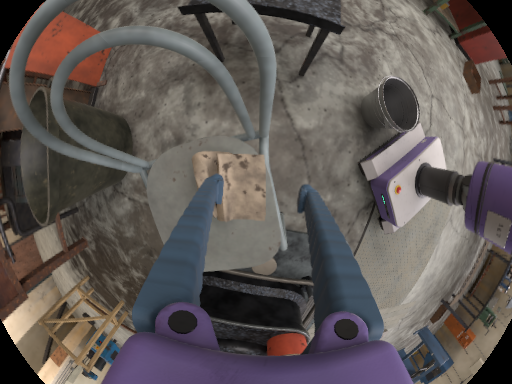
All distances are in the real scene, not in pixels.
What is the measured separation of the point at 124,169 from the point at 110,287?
1.854 metres

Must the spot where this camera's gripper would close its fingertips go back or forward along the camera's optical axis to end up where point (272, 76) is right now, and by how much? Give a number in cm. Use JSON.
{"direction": "back", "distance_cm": 10.4}

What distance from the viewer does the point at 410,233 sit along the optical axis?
938 mm

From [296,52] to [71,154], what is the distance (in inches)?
41.69

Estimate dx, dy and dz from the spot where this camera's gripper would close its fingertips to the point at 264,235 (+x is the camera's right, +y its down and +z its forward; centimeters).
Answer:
(1.5, 12.1, 16.8)

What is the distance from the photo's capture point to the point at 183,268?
69 millimetres

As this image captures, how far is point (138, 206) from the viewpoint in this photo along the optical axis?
0.949m

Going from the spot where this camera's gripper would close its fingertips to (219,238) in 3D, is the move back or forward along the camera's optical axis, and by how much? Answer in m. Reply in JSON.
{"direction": "forward", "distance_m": 0.175}

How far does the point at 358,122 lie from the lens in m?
0.794

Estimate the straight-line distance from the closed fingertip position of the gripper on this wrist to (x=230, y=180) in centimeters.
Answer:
15.2

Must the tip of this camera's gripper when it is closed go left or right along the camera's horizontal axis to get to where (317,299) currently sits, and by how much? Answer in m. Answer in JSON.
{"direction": "right", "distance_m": 0.027}

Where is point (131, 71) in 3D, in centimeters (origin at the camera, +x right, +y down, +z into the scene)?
(-84.0, -81.3, 73.9)

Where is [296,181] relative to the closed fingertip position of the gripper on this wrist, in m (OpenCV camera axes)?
(0.204, -0.056, 0.581)

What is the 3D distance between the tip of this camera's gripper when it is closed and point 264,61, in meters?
0.210

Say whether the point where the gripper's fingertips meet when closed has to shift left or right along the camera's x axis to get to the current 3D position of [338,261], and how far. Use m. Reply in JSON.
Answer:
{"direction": "right", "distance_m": 0.039}

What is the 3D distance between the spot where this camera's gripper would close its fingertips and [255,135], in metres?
0.187

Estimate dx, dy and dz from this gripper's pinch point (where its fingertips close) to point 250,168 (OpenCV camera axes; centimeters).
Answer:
(-2.3, -6.0, 12.5)

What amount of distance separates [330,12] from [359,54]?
613mm

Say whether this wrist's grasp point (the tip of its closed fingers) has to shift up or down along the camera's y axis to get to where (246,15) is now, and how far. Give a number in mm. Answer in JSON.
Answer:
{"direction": "up", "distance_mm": 164}

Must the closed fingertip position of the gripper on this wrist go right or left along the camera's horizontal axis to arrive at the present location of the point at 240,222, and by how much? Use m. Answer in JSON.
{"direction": "left", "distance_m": 0.051}
